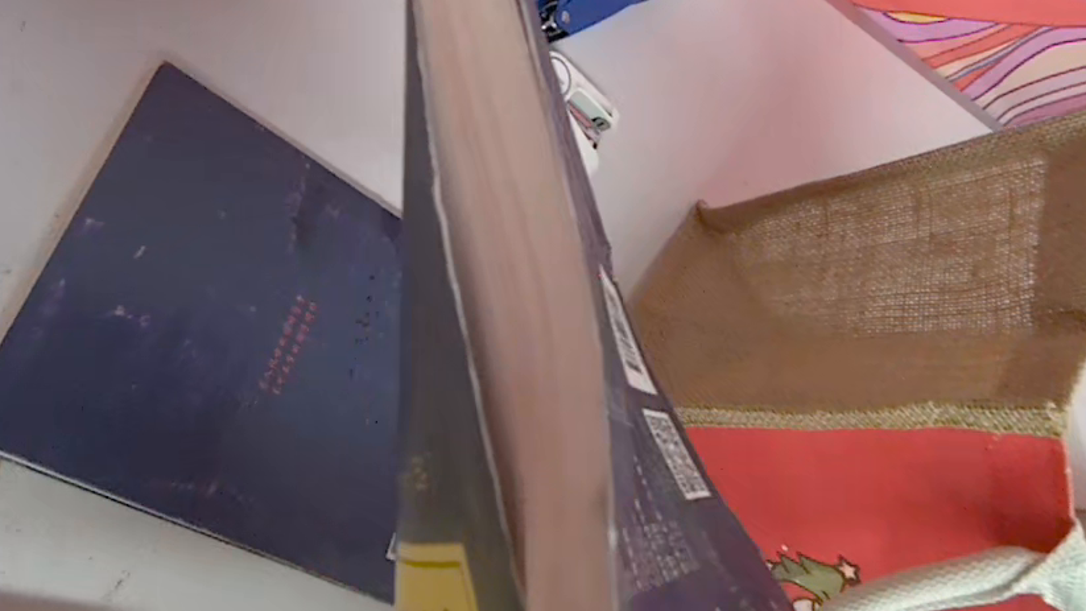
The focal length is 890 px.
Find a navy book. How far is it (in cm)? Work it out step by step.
Location: (194, 371)
Opposite edges: (170, 519), (307, 157)
Span in the image = sqrt((307 - 170)^2 + (519 - 157)^2) = 387 px
Physical span: about 14.7 cm
Depth = focal length * physical span / span in the image = 890 * 14.7 / 387 = 33.8 cm
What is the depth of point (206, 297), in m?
0.351
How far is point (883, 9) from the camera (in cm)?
77.8
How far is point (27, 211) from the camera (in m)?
0.322
